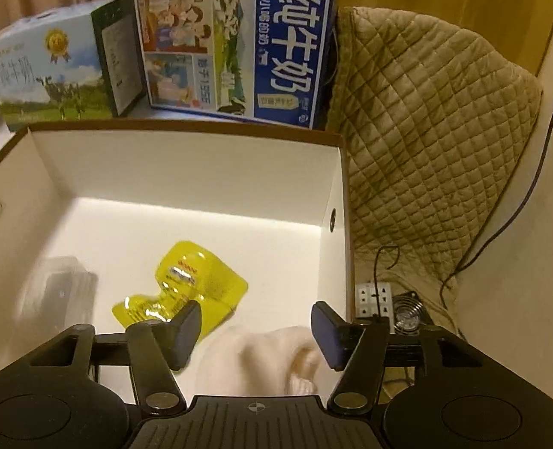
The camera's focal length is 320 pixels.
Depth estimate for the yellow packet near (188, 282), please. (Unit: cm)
26.8 cm.
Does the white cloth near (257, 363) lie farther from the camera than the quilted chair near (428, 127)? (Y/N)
N.
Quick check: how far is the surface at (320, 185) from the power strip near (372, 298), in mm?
366 mm.
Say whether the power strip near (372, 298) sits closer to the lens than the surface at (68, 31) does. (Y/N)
N.
